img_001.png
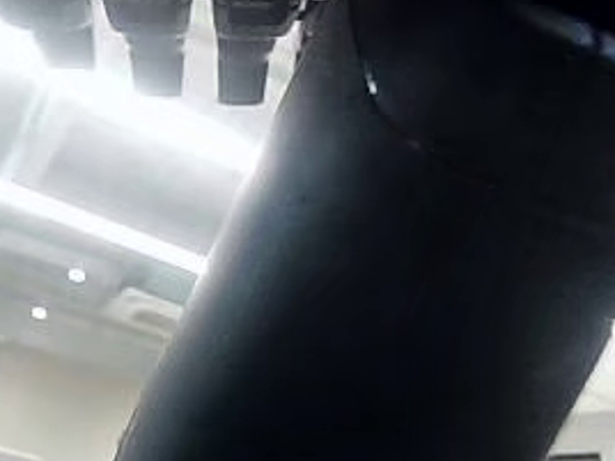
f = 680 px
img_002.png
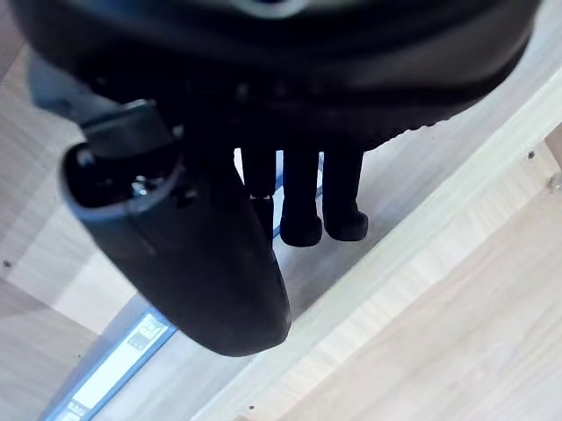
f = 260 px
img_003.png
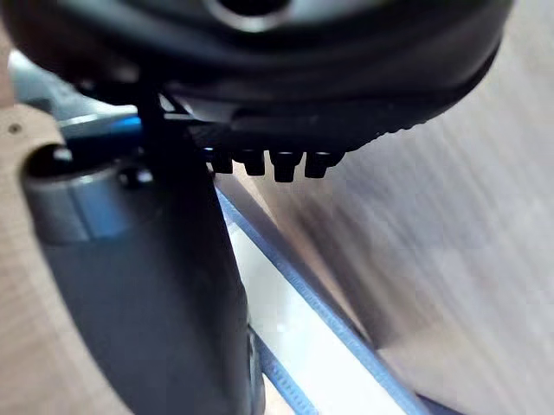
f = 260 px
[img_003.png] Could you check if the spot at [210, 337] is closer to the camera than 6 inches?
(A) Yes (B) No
A
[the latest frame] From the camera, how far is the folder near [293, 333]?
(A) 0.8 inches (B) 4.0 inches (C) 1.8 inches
B
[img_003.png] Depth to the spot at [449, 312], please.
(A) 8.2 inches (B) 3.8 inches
A
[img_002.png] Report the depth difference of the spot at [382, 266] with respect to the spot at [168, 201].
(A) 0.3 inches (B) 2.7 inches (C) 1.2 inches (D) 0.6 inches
B
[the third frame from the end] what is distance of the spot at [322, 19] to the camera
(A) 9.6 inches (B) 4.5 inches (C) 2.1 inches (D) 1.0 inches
C
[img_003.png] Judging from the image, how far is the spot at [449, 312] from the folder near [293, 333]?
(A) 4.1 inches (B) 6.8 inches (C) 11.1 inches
B
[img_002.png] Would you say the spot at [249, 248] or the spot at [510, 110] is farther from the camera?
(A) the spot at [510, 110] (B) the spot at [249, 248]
A
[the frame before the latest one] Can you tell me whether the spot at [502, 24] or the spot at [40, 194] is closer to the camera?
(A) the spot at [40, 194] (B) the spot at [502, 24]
B
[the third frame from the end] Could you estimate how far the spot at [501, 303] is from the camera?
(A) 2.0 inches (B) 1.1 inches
A
